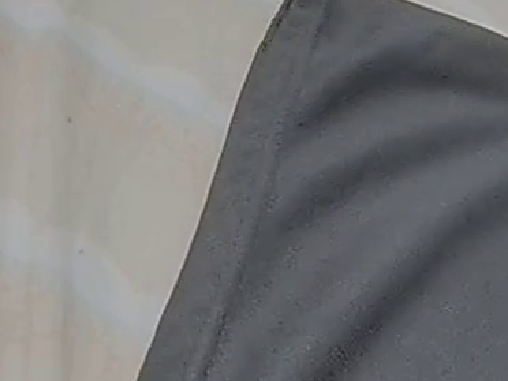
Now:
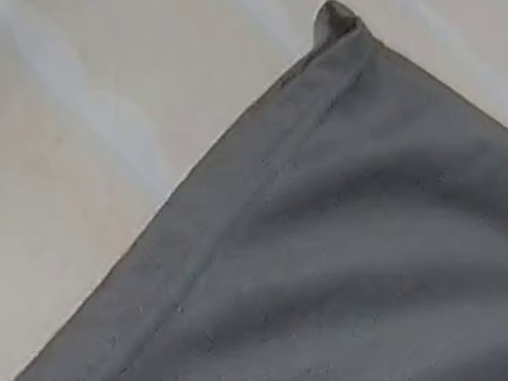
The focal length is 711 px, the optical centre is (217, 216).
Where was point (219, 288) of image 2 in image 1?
[291, 179]
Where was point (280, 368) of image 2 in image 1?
[354, 223]
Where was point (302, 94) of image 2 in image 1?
[293, 30]
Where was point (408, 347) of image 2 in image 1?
[437, 190]
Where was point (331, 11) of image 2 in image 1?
out of view
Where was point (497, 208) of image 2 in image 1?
[464, 78]
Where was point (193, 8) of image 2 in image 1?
out of view
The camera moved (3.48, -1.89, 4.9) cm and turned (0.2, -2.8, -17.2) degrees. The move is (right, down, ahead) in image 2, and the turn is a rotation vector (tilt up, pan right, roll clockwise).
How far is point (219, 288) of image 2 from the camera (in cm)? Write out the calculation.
Same point in image 1: (291, 179)
Lens distortion: small
Without the rotation = (291, 179) rotated by (-0.2, 2.8, 17.2) degrees = (333, 210)
Disparity in x = 333 - 219 = 114 px
Pixels from centre = 333 - 217 = 116 px
Depth = (focal length × move right - pixels from centre × move ahead) / disparity = (711 × 3.48 - 116 × 4.9) / 114 = (2474.28 - 568.4) / 114 = 1905.88 / 114 = 16.7 cm
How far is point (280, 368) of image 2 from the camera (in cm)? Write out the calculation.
Same point in image 1: (354, 223)
Lens distortion: small
Without the rotation = (354, 223) rotated by (-0.2, 2.8, 17.2) degrees = (381, 271)
Disparity in x = 381 - 280 = 101 px
Pixels from centre = 381 - 217 = 164 px
Depth = (focal length × move right - pixels from centre × move ahead) / disparity = (711 × 3.48 - 164 × 4.9) / 101 = (2474.28 - 803.6) / 101 = 1670.68 / 101 = 16.5 cm
